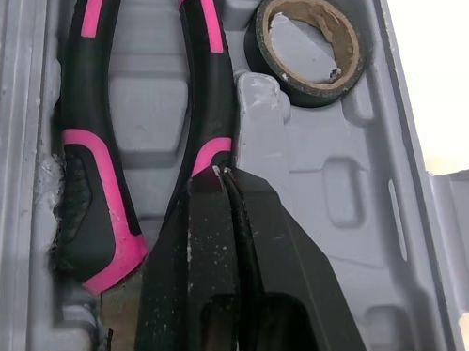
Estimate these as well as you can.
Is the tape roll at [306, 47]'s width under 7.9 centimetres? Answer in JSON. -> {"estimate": true}
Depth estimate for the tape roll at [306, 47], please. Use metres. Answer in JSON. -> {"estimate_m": 0.129}
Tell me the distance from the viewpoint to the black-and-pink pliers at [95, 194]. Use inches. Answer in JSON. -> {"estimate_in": 3.7}
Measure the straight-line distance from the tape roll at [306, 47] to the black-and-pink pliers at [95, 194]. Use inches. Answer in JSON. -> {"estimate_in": 3.5}
